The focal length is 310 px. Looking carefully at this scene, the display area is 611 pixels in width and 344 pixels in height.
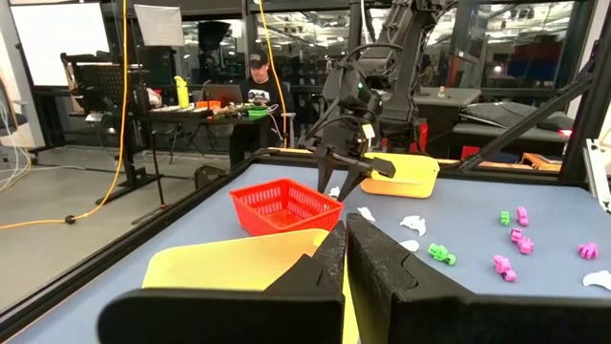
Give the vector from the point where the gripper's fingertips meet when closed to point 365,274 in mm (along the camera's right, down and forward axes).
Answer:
(4, 5, -34)

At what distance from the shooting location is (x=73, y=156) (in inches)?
153.70

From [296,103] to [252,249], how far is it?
137.23 inches

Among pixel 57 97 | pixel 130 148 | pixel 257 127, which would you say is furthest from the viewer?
pixel 57 97

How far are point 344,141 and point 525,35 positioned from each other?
3.881 m

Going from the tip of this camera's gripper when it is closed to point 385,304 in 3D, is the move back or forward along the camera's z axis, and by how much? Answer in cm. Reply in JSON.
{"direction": "back", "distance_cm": 4.8}

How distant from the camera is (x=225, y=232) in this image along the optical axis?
478 millimetres

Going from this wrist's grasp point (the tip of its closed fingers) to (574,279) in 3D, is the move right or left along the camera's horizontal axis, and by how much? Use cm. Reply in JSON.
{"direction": "right", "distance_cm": 31.5}

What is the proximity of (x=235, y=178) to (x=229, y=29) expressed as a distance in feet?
10.747

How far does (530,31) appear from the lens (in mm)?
3282

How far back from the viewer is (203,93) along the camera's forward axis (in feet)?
8.136

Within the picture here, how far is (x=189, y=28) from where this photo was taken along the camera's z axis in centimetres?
350.5

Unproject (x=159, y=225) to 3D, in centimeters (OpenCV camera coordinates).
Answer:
(-23.2, 7.8, 48.1)

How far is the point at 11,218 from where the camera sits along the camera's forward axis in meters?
2.315

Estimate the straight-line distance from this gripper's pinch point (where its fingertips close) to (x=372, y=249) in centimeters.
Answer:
3.4

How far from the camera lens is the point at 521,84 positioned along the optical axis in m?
3.445

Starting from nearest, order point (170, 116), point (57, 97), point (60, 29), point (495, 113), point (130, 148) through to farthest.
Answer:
point (495, 113) → point (170, 116) → point (130, 148) → point (60, 29) → point (57, 97)

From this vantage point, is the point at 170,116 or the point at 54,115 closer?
the point at 170,116

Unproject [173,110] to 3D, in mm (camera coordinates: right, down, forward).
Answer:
(-984, -473, 2247)

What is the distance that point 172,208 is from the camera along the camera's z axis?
1.702 feet

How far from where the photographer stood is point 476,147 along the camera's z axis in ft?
3.192

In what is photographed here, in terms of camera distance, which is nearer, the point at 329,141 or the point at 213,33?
the point at 329,141

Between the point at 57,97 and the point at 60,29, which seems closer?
the point at 60,29

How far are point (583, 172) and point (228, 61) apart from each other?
3513 mm

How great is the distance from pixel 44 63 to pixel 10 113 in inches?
26.93

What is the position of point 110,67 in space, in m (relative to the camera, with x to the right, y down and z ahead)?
(-1.346, -0.733, 2.082)

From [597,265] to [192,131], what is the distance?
3.877 metres
